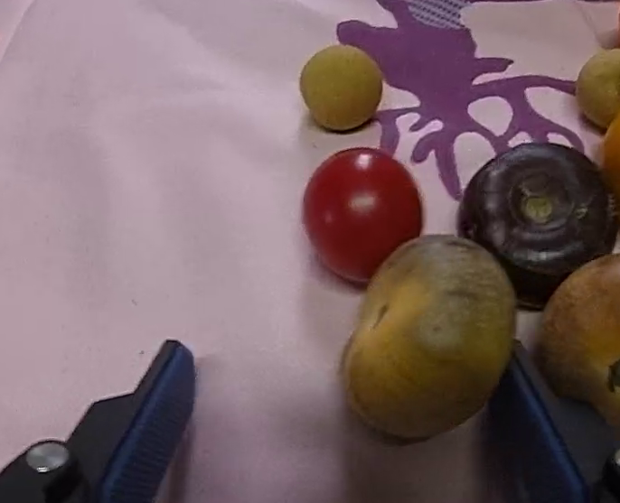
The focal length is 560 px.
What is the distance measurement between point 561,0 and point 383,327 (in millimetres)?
173

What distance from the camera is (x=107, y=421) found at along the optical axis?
0.299ft

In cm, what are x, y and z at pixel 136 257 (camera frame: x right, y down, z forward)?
(-5.0, 0.2, 15.3)

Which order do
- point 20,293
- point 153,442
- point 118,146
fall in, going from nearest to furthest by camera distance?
point 153,442
point 20,293
point 118,146

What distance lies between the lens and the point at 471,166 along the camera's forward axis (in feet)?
0.508

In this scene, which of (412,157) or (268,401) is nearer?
(268,401)

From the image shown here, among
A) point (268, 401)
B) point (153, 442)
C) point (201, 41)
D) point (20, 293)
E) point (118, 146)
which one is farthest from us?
point (201, 41)

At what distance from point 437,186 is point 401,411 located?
75mm

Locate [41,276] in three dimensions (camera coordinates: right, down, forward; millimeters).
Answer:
(-80, 9, 153)

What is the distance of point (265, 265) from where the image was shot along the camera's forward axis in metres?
0.147

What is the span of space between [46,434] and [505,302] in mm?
114

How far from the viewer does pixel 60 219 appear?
0.536 feet

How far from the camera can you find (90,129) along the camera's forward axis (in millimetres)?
185

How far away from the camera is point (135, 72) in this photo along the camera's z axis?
199mm

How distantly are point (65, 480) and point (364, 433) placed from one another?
0.067 meters

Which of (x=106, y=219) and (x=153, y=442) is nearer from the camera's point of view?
(x=153, y=442)

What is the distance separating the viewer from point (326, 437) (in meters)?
0.120

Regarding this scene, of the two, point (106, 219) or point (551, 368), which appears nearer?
point (551, 368)

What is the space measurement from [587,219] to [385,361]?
2.47 inches

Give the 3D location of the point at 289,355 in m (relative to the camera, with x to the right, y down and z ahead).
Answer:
(-0.005, 0.025, 0.133)

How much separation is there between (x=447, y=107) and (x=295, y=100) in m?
0.050

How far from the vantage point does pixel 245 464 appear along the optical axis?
119 mm

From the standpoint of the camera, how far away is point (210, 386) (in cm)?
13.0
